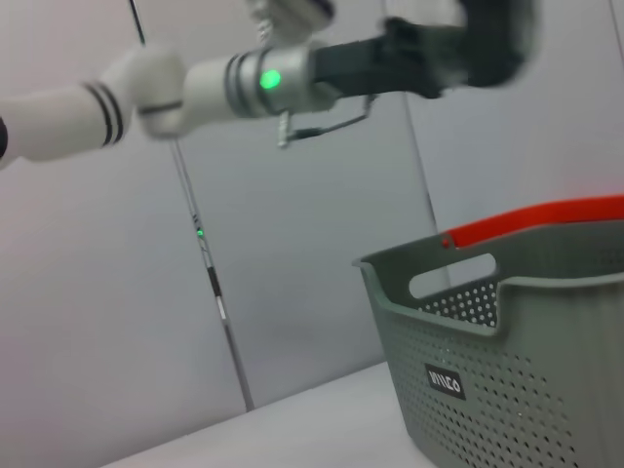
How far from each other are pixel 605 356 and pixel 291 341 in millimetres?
632

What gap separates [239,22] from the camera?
34.66 inches

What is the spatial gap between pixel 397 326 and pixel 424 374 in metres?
0.051

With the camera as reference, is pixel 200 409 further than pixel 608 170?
Yes

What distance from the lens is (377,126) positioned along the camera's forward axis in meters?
0.940

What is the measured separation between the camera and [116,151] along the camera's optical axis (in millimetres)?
833

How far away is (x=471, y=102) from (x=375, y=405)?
0.421m

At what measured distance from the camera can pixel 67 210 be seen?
2.688 feet

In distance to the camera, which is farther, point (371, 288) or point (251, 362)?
point (251, 362)

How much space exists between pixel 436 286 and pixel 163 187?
0.468 meters

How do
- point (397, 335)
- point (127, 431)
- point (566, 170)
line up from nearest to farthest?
point (397, 335), point (566, 170), point (127, 431)

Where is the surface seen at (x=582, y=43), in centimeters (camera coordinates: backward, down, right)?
(-60.8, -19.6, 27.0)

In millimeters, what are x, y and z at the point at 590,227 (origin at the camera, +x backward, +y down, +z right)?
(-627, -8, 286)

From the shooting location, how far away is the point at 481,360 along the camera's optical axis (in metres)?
0.413

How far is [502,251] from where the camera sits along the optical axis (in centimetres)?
68.3

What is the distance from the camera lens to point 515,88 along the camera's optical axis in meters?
0.714

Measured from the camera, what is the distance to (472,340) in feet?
1.365

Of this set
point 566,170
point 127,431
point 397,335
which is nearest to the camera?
point 397,335

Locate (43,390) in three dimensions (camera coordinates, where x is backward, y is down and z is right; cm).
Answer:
(-82.0, 21.3, -37.8)

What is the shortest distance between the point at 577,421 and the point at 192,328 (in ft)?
2.044

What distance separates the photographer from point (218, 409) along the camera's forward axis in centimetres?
88.1

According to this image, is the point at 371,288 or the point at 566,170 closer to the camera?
the point at 371,288

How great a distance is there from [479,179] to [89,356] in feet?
1.959
